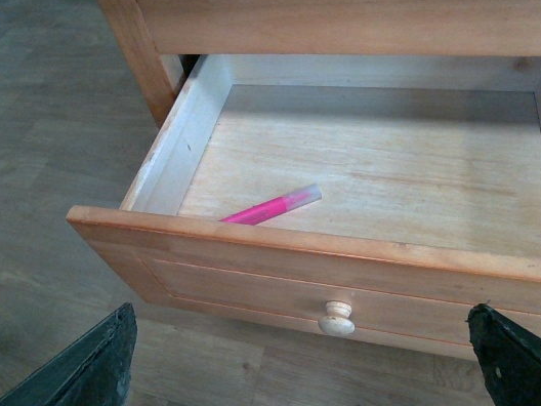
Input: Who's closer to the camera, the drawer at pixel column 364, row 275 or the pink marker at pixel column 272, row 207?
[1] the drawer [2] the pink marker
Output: 1
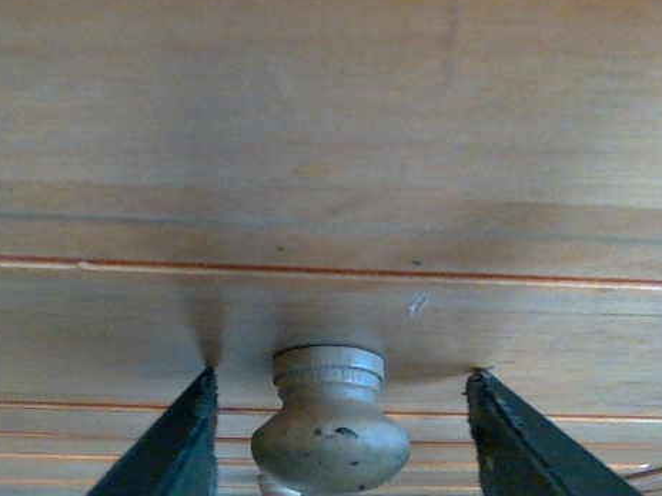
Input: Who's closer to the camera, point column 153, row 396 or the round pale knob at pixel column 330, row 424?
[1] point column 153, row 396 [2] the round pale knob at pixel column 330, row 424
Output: 2
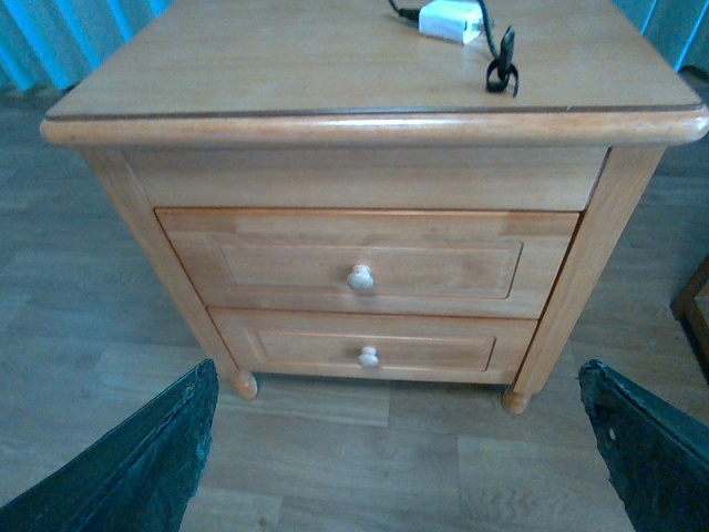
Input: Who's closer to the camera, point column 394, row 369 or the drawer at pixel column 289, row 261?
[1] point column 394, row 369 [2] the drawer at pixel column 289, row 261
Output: 2
